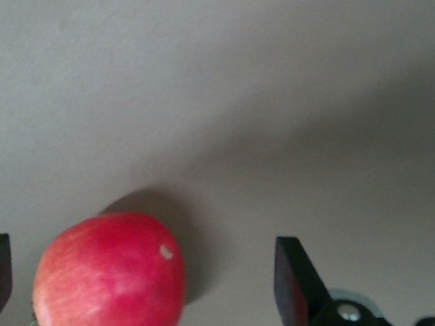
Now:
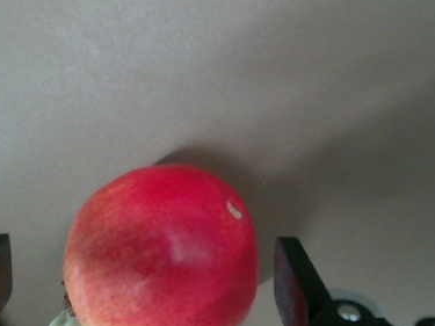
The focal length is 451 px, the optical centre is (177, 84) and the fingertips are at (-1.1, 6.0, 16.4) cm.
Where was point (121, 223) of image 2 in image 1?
[78, 264]
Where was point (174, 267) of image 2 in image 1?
[116, 299]
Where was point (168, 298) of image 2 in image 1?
[111, 322]
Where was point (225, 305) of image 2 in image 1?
out of view
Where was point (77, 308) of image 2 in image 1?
out of view
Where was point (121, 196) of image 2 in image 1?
[78, 243]
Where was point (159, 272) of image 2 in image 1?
[105, 302]
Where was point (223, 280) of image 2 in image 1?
[153, 307]
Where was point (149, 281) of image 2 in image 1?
[97, 309]
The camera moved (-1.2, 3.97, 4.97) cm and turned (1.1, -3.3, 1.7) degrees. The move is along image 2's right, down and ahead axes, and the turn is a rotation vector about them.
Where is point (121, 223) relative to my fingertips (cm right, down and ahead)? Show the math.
Match in image 1: (78, 264)
Lens distortion: small
With the camera's turn undone = (78, 264) rotated by (-1.1, 3.3, -1.7) degrees = (110, 275)
Shift in y = 275 − 223 = 52 px
Pixels from centre = 275 − 84 = 191 px
Depth = (focal length × move down − pixels from centre × move ahead) ÷ shift = (451 × 3.97 − 191 × 4.97) ÷ 52 = (1790.47 − 949.27) ÷ 52 = 841.2 ÷ 52 = 16.2 cm
Right of the camera = (x − centre x) × depth ÷ focal length = (121 − 177) × 16.2 ÷ 451 = -2.0 cm
Down from the camera = (y − centre y) × depth ÷ focal length = (223 − 84) × 16.2 ÷ 451 = 5.0 cm
From the fingertips = (right, down, depth) − fingertips = (-2.0, 5.0, 16.2) − (-1.1, 6.0, 16.4) = (-0.9, -1.0, -0.2) cm
Would closing now pinch that exact spot? yes
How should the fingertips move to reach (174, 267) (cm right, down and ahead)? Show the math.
Match in image 1: (116, 299)
Lens distortion: small
With the camera's turn undone = (116, 299) rotated by (-1.1, 3.3, -1.7) degrees = (148, 310)
Shift in y = 310 − 267 = 43 px
Pixels from centre = 310 − 84 = 226 px
Depth = (focal length × move down − pixels from centre × move ahead) ÷ shift = (451 × 3.97 − 226 × 4.97) ÷ 43 = (1790.47 − 1123.22) ÷ 43 = 667.25 ÷ 43 = 15.5 cm
Right of the camera = (x − centre x) × depth ÷ focal length = (174 − 177) × 15.5 ÷ 451 = -0.1 cm
Down from the camera = (y − centre y) × depth ÷ focal length = (267 − 84) × 15.5 ÷ 451 = 6.3 cm
From the fingertips = (right, down, depth) − fingertips = (-0.1, 6.3, 15.5) − (-1.1, 6.0, 16.4) = (1.0, 0.3, -0.9) cm
Would closing now pinch that exact spot? yes
